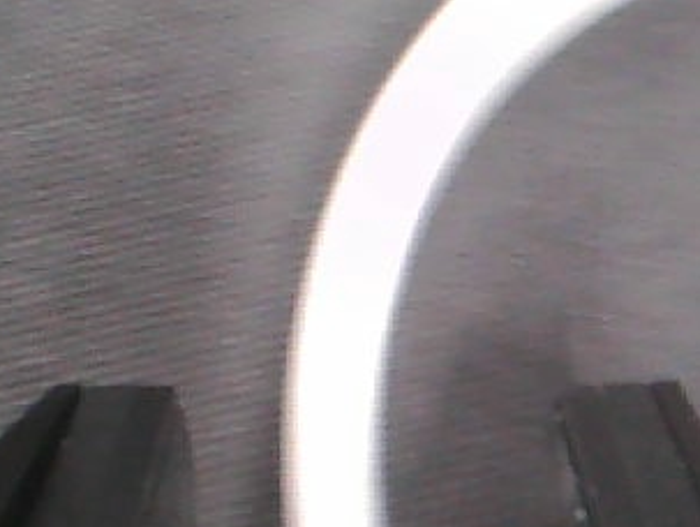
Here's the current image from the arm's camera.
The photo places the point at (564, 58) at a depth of 15.6cm.
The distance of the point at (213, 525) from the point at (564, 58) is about 7.6cm.
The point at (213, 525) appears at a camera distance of 14.6cm.
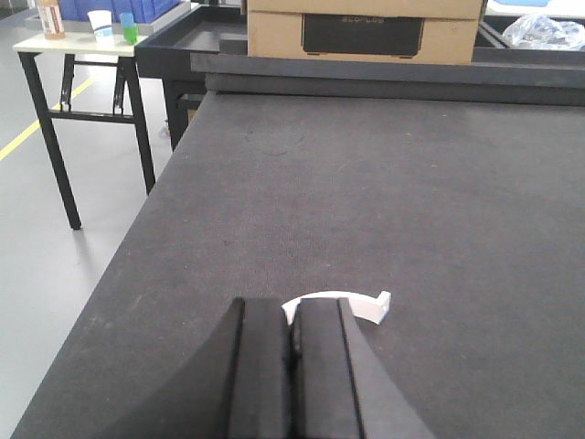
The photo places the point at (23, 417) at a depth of 38.8cm.
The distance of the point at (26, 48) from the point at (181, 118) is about 51.2cm.
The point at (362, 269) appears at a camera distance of 52.9cm.
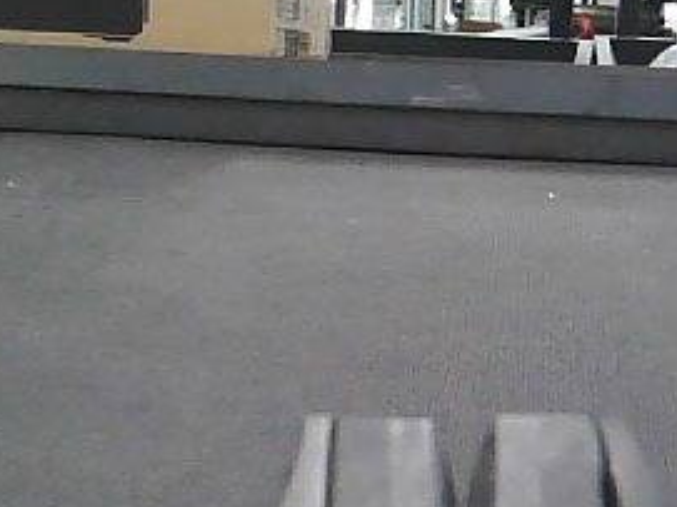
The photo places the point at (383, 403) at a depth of 56.9cm.
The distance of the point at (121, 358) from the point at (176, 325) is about 5.0cm.
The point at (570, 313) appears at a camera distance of 67.6cm.
